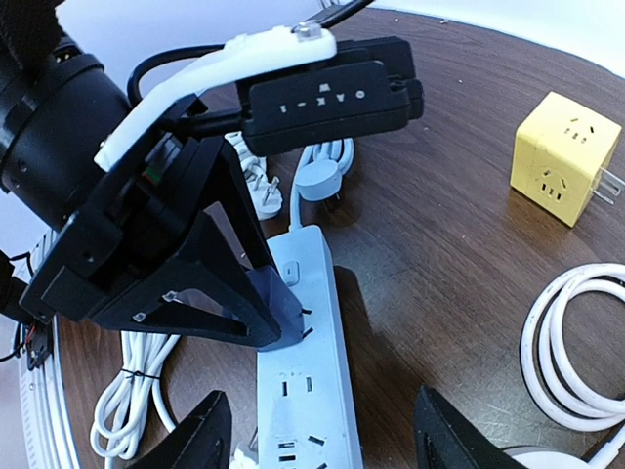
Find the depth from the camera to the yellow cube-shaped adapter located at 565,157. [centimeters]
15.4cm
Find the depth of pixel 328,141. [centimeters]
8.8cm
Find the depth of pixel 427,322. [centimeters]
19.8cm
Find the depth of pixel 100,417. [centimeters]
20.1cm
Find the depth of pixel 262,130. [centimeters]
8.5cm
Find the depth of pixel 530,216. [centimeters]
20.5cm
